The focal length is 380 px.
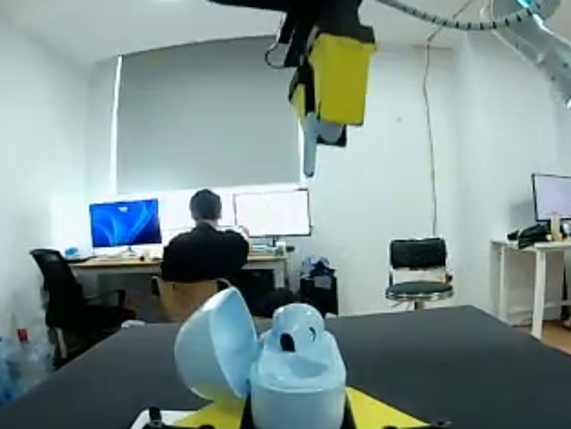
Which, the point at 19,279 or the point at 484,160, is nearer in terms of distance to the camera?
the point at 19,279

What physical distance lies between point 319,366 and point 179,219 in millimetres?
2995

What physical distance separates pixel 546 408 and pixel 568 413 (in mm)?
24

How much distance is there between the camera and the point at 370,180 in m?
2.890

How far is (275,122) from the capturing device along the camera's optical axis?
295.7cm

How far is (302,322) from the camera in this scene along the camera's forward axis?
0.340 ft

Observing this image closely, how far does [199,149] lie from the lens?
2.988 metres

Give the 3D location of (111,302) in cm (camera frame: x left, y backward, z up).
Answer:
(110.8, -221.2, -54.1)

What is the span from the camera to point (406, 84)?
2919 mm

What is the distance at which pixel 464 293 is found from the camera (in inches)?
106.65

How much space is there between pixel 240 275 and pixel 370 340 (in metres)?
1.335

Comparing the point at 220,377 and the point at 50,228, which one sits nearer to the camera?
the point at 220,377

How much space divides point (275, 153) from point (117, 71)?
168.5 centimetres

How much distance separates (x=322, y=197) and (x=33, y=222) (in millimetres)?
2167

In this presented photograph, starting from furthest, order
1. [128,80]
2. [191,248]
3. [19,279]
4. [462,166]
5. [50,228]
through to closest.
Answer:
[128,80]
[462,166]
[50,228]
[19,279]
[191,248]

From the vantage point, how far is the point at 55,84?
255.7cm

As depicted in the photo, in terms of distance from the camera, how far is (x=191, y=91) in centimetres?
301.7

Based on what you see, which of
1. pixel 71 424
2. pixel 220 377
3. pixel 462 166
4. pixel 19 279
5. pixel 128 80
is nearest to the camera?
pixel 220 377

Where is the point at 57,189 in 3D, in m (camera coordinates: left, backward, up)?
(1.789, -2.628, 0.226)

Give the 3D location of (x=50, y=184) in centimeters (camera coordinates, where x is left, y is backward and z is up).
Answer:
(179.5, -252.8, 26.4)

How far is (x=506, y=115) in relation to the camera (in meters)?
2.595

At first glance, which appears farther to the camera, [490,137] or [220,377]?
[490,137]

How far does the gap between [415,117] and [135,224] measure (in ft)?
7.759
